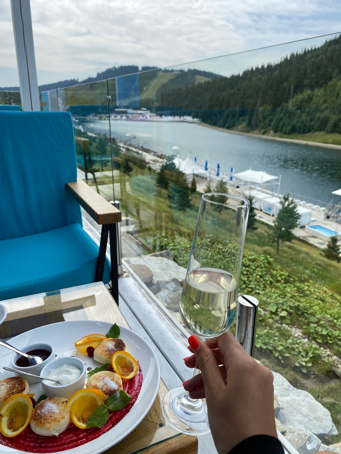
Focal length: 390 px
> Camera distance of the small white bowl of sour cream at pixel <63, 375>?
43.7 centimetres
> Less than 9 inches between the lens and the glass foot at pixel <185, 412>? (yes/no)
No
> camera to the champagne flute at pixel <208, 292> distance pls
39.2 centimetres
